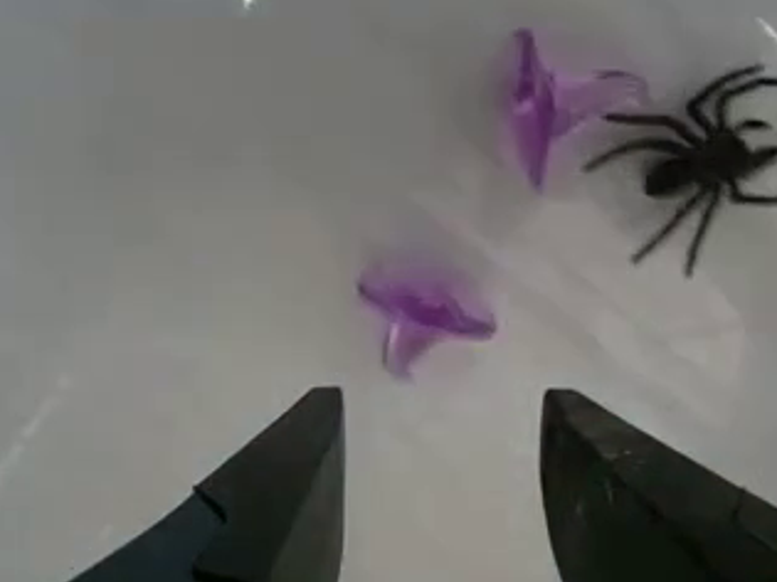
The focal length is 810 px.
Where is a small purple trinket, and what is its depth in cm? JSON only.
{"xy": [430, 307], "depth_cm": 14.2}
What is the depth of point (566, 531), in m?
0.096
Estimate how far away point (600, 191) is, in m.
0.131
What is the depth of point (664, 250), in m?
0.136
